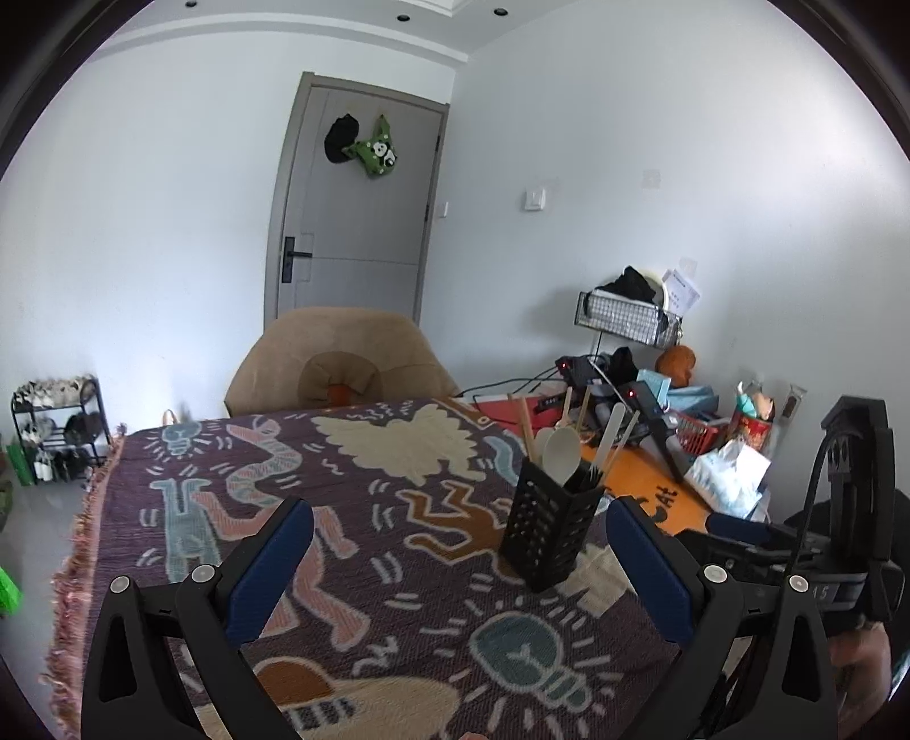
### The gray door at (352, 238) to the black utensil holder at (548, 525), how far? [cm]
171.4

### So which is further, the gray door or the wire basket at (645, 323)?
gray door

